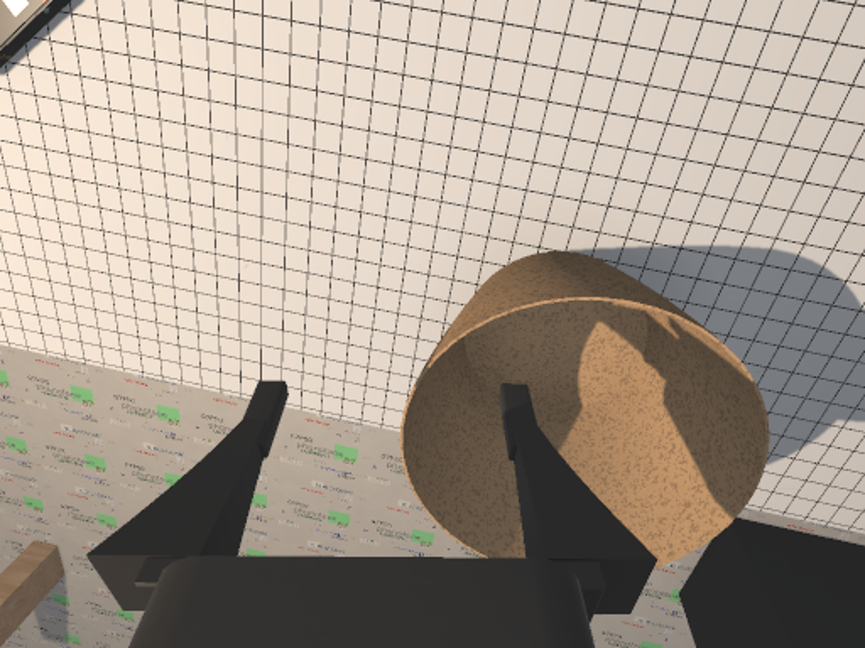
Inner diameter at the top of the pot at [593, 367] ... 13.5 centimetres
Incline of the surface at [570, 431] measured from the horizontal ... 78 deg
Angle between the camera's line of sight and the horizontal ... 63 deg
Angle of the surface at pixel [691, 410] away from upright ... 10 deg
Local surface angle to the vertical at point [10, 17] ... 89 deg
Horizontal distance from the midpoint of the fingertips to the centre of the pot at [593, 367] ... 7.7 centimetres
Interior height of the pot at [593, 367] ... 10.1 centimetres
